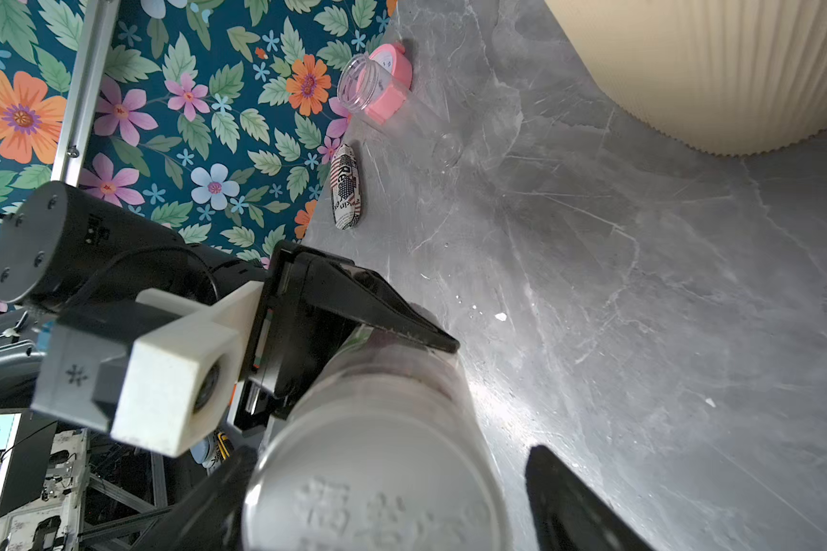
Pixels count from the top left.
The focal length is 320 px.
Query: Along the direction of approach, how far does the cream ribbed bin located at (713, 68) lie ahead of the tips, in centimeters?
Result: 13.9 centimeters
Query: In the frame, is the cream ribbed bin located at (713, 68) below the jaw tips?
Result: no
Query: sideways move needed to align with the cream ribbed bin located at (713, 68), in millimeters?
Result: right 175 millimeters
